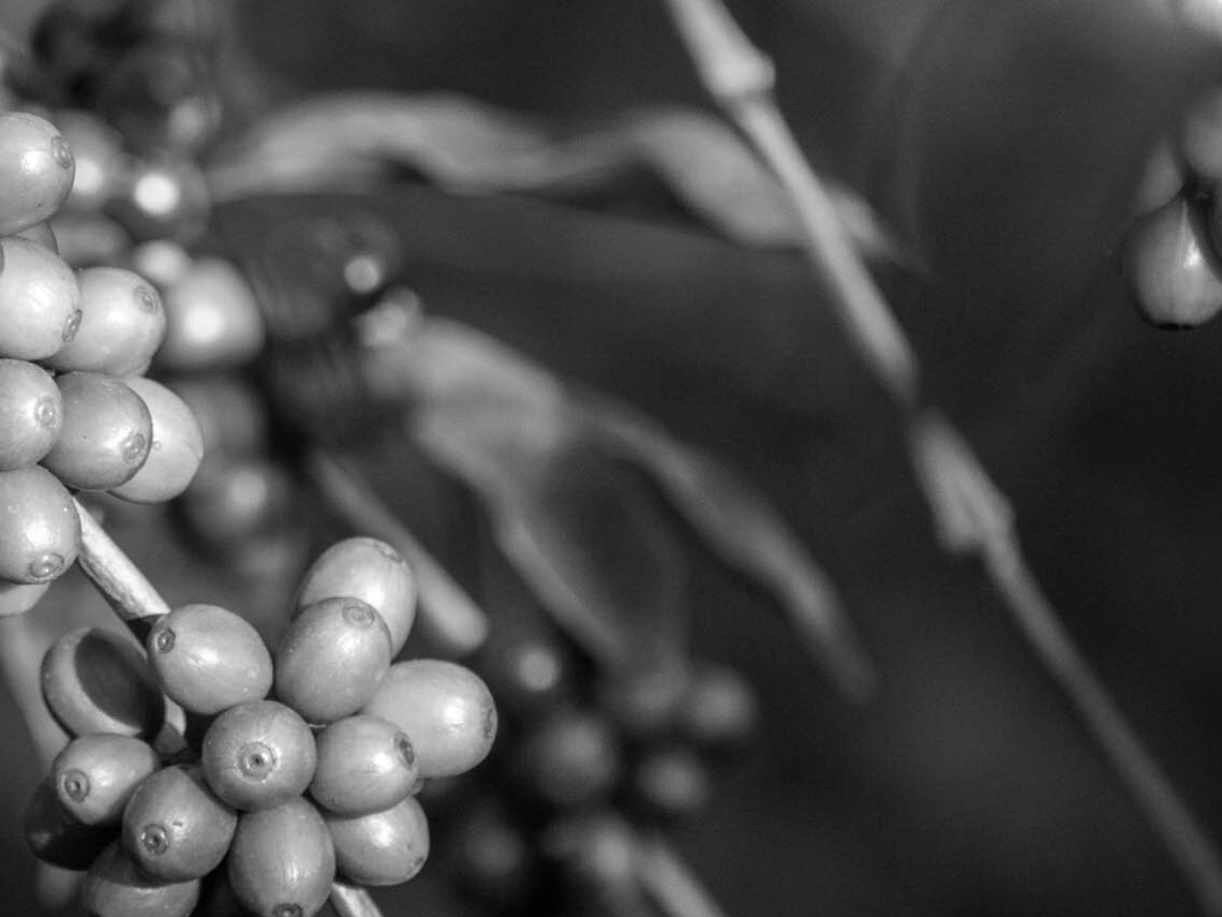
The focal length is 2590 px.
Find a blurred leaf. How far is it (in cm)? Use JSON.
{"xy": [520, 159], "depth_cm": 39.3}
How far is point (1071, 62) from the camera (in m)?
0.321
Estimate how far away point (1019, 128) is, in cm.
33.0
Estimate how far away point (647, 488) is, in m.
0.410
